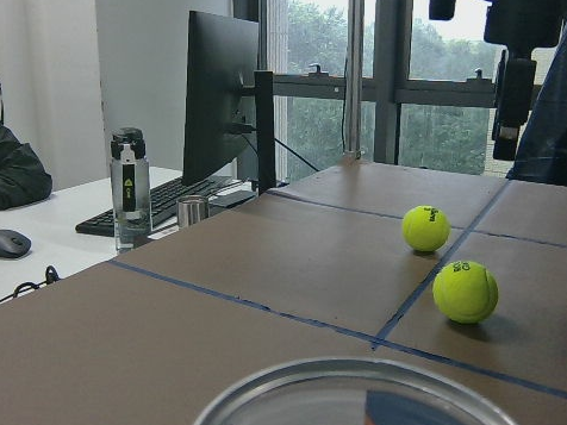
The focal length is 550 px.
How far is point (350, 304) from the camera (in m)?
0.64
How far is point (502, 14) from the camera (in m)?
0.51
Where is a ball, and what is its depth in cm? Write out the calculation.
Position in the image: (463, 283)
Edges: (432, 292), (497, 292)
Apparent size = 497 - 432 = 65 px
True size: about 6.6 cm
Distance = focal length * true size / apparent size = 550 * 6.6 / 65 = 55.8 cm
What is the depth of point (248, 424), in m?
0.44
